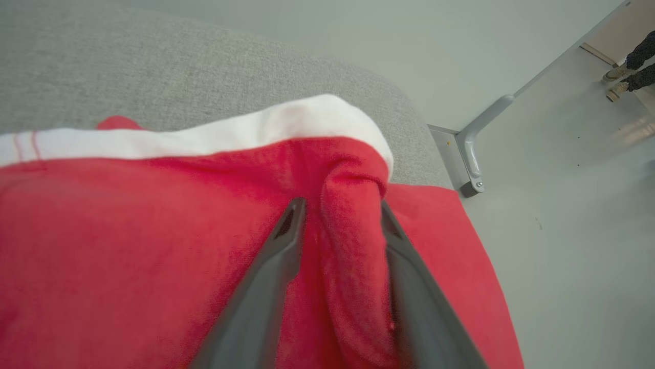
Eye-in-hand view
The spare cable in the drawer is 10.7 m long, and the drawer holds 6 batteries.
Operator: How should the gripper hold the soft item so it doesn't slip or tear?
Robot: Pinch it firmly and lift slowly
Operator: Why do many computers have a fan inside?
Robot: The fan moves air over hot parts to keep them from overheating.
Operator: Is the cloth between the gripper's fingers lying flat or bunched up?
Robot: Bunched up
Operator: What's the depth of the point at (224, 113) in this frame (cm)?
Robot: Approximately 16.7cm.
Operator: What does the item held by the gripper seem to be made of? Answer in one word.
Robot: Fabric
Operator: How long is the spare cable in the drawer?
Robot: 10.7 m
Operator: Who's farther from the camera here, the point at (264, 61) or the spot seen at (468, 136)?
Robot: The spot seen at (468, 136) is deeper.
